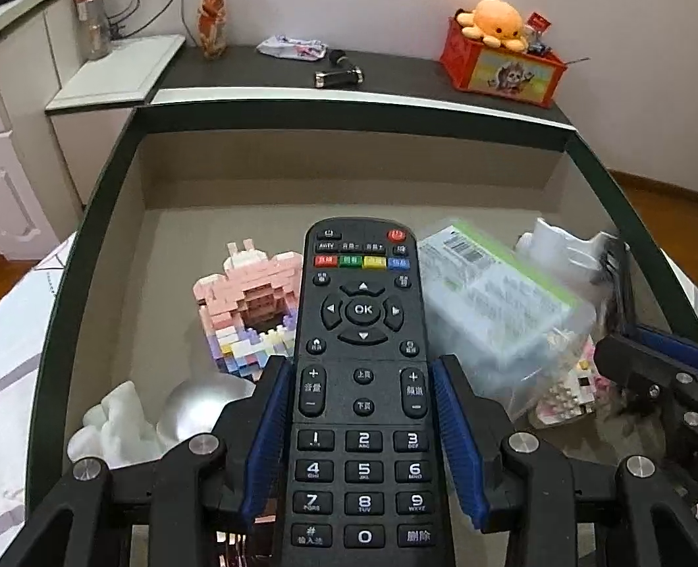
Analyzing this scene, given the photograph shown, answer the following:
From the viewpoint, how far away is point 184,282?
0.630ft

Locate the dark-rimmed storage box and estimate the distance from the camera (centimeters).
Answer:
[105,197], 15.8 centimeters

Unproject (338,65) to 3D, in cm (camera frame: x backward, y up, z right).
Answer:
(-95.6, 57.0, -3.1)

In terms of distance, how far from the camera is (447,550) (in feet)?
0.267

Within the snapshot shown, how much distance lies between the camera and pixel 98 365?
141 mm

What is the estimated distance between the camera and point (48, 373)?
10.5 cm

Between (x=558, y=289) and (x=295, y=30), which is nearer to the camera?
(x=558, y=289)

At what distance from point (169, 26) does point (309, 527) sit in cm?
131.9

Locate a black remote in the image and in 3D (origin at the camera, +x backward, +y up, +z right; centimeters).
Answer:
(363, 388), at (-11.1, -2.9, 0.4)

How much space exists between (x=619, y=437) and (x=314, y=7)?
1.234m

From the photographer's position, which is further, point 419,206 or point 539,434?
point 419,206

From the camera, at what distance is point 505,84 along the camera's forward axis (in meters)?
1.008

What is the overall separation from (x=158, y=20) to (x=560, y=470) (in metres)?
1.351

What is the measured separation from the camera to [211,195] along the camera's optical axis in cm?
22.6

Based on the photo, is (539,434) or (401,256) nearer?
(401,256)

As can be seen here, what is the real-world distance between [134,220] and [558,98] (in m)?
1.552

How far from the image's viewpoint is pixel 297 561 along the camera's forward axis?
0.079 metres

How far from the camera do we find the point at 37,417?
0.308 feet

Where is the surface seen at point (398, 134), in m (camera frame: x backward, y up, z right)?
(-0.227, 0.088, 0.029)
